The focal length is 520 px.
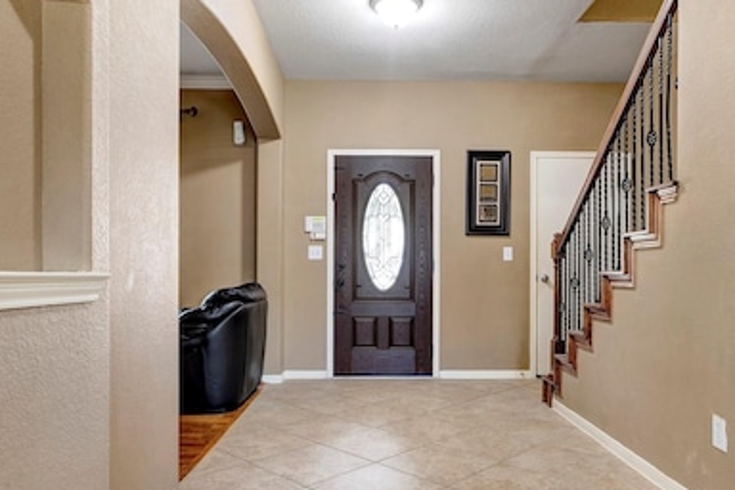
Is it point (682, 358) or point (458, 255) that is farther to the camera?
point (458, 255)

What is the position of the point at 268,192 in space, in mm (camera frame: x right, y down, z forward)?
(-878, -459, 4666)

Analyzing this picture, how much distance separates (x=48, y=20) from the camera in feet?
4.45

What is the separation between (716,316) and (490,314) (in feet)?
9.04

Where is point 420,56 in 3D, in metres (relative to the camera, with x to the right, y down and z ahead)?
(0.43, -1.52, 4.28)

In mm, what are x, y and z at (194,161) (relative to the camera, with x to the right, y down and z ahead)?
(-1682, -798, 5097)

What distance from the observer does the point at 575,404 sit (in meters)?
3.30

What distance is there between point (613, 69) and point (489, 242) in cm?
180

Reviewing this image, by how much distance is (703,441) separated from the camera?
2059 millimetres

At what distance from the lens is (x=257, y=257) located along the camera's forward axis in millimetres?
4671

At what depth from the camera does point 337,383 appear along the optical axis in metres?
4.49

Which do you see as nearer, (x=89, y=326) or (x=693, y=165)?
(x=89, y=326)

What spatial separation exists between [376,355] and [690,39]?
338 cm

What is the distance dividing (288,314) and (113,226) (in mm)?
3135

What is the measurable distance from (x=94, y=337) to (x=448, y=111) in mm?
4012

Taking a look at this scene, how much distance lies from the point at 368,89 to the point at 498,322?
2439 mm

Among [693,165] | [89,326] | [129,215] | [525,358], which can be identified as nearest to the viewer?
[89,326]

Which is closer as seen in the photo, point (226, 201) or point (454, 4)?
point (454, 4)

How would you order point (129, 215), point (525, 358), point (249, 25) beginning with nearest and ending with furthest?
point (129, 215) → point (249, 25) → point (525, 358)

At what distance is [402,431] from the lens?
3.19m

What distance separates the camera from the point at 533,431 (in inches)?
125

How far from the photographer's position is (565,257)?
3930 millimetres

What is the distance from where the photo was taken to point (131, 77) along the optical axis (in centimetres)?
178
